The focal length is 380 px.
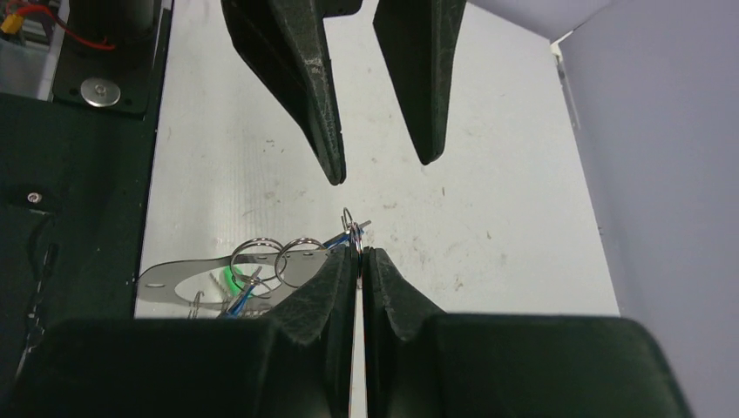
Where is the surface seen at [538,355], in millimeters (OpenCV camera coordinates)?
(15, 13, 32)

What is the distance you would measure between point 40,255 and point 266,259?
0.567 ft

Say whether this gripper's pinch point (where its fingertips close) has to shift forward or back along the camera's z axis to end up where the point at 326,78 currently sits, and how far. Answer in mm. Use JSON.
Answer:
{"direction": "back", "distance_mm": 26}

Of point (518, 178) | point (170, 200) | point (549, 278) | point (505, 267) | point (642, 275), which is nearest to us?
point (170, 200)

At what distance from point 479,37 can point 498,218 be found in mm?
348

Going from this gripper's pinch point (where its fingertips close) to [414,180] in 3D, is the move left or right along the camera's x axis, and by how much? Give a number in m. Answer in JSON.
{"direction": "right", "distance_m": 0.065}

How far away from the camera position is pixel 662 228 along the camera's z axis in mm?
630

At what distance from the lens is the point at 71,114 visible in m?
0.323

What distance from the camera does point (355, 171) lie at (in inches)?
17.95

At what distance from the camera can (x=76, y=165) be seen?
1.028 ft

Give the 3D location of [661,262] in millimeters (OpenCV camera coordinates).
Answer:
(494, 91, 625)

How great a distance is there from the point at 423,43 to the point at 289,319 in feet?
0.352

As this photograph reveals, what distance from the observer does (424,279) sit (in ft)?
1.495

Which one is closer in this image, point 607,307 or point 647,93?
point 607,307

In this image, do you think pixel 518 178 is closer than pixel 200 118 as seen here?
No

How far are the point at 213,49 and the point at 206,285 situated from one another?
25.7 cm

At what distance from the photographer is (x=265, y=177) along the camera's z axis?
15.60 inches

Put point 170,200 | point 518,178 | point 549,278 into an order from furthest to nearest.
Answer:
point 518,178 > point 549,278 > point 170,200

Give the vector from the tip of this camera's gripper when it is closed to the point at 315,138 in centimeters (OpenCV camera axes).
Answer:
(-1.6, -4.4, -0.8)

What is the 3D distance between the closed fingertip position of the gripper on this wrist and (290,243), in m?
0.237

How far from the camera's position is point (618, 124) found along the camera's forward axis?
0.710 meters

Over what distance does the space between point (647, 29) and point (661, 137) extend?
205 mm

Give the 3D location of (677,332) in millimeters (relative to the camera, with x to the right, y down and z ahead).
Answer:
(496, 198, 596)

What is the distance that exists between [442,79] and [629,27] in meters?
0.792

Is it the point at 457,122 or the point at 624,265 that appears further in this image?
the point at 624,265

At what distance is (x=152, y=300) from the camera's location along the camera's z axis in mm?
313

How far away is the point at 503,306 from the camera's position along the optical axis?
0.504m
